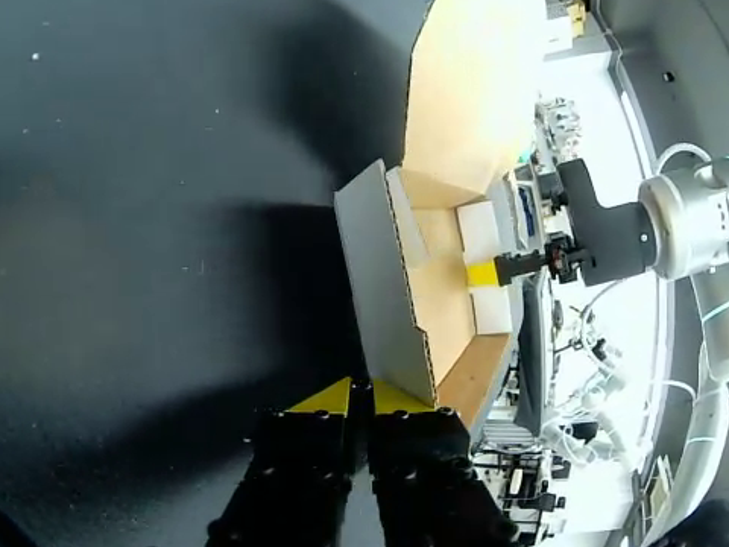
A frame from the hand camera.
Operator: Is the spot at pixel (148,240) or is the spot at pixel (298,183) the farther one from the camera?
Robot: It would be the spot at pixel (298,183).
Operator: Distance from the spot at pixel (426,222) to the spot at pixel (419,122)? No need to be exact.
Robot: Around 5 inches, point to point.
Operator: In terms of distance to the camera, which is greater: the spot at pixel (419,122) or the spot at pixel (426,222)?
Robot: The spot at pixel (426,222) is more distant.
